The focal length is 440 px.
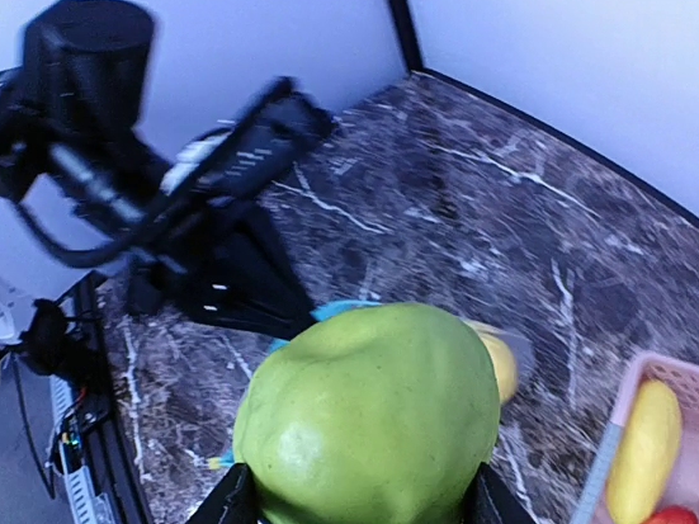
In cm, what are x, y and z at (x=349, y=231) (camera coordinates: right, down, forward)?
(0.0, -3.9, 55.9)

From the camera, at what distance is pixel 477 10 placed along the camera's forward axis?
1.861 ft

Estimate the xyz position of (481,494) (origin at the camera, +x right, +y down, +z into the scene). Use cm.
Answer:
(2.7, 4.8, 7.8)

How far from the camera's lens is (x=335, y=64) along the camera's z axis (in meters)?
0.722

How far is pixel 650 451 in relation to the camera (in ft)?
0.796

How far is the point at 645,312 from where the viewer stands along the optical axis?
372mm

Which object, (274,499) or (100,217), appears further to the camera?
(100,217)

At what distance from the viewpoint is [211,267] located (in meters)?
0.211

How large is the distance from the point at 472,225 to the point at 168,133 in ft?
1.589

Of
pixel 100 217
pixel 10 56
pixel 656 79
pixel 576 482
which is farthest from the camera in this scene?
pixel 10 56

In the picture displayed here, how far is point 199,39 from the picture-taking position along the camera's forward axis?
576mm

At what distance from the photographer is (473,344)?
0.101 metres

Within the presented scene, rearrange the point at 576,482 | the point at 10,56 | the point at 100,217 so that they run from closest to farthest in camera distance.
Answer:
the point at 100,217 < the point at 576,482 < the point at 10,56

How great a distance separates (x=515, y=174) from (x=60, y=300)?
79.1 centimetres

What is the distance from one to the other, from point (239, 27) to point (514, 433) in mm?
659

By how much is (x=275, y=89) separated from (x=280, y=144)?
0.022 meters

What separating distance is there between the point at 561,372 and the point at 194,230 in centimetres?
34.4

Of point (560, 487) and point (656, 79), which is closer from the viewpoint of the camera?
point (560, 487)

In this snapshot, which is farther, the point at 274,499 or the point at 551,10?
the point at 551,10

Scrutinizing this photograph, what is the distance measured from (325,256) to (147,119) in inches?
14.21

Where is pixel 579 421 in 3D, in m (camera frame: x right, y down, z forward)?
(0.208, 0.145, 0.338)

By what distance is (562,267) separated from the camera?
0.435m

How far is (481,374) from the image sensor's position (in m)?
0.098
